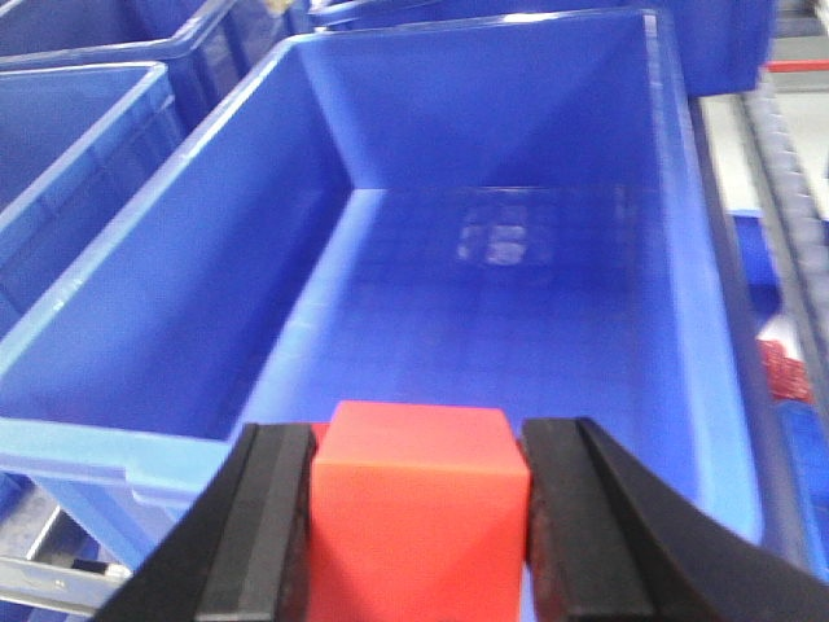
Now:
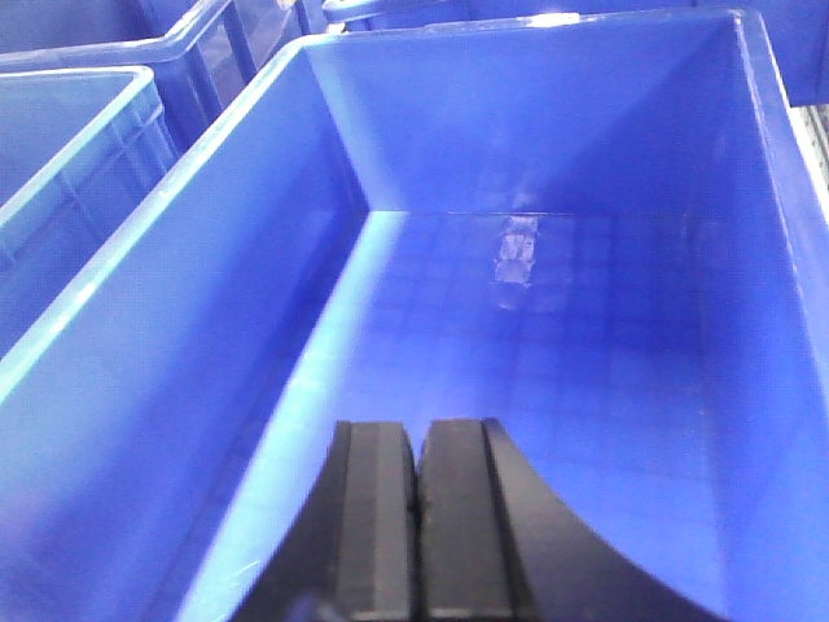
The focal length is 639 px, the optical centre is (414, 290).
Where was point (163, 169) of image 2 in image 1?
[173, 146]
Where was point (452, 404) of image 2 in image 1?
[423, 336]
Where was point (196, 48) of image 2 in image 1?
[200, 47]
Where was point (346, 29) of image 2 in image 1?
[331, 29]
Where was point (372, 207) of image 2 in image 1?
[355, 186]
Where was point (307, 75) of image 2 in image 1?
[297, 68]
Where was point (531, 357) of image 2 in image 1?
[490, 298]
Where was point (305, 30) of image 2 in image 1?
[292, 36]
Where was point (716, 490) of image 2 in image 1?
[633, 387]
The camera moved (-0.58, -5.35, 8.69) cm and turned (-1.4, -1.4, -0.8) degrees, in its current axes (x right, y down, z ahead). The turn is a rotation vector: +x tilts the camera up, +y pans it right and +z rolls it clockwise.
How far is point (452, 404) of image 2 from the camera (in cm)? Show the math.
In image 1: (423, 336)
Lens distortion: small
Without the rotation = (423, 336) rotated by (1.4, 1.4, 0.8) degrees = (438, 321)
Parallax in y = 321 - 404 = -83 px
Pixels from centre = 321 - 290 = 31 px
Depth = (focal length · move down - pixels from centre · move ahead) / parallax = (639 · (-5.35) - 31 · 8.69) / (-83) = (-3418.65 - 269.39) / (-83) = -3688.04 / (-83) = 44.4 cm
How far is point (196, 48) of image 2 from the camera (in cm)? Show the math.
In image 1: (200, 47)
Lens distortion: small
Without the rotation = (200, 47) rotated by (1.4, 1.4, 0.8) degrees = (219, 28)
Parallax in x = 219 - 196 = 23 px
Pixels from centre = 219 - 414 = -195 px
Depth = (focal length · move right - pixels from centre · move ahead) / parallax = (639 · (-0.58) - (-195) · 8.69) / 23 = (-370.62 - (-1694.55)) / 23 = 1323.93 / 23 = 57.6 cm
